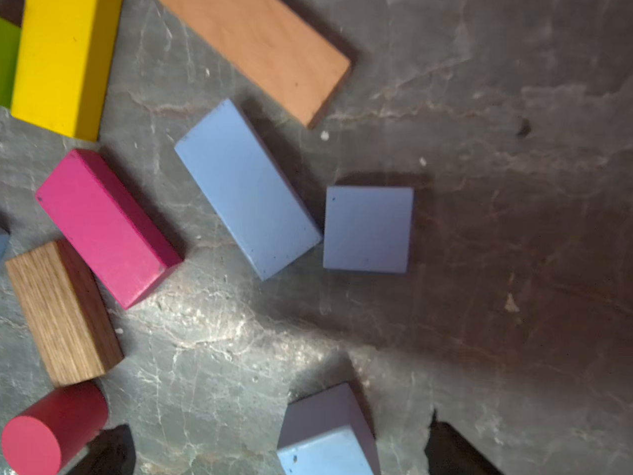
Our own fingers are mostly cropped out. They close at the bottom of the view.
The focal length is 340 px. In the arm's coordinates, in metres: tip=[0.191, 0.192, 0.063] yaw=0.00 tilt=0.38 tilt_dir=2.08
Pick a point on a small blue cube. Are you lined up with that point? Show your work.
Small blue cube: at (331, 461)
Where the gripper would land: (302, 362)
Error right in the picture ≈ 0.015 m
Error up in the picture ≈ -0.021 m
Picture right, in the arm's axes = (cos(yaw), sin(yaw)) = (cos(0.00), sin(0.00)) = (1.000, 0.000)
Picture up, in the arm's axes = (-sin(yaw), cos(yaw)) = (0.000, 1.000)
Move = error right × picture right + error up × picture up = 0.015 × (1.000, 0.000) + (-0.021) × (0.000, 1.000) = (0.015, -0.021) m
Target = tip + move = (0.191, 0.192) + (0.015, -0.021) = (0.206, 0.171) m
Length of the move = √(0.015² + (-0.021)²) = 0.026 m
Lined up (within 0.02 m)? 0.026 ≥ 0.02, so no
